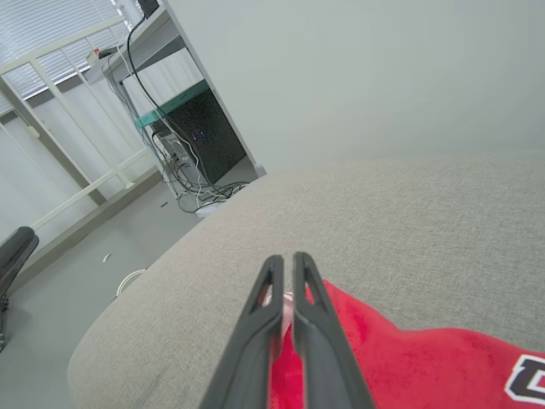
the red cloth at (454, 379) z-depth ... 15 centimetres
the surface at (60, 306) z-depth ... 149 centimetres
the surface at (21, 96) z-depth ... 200 centimetres
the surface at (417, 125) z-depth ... 68 centimetres
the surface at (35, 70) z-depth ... 201 centimetres
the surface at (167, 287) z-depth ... 43 centimetres
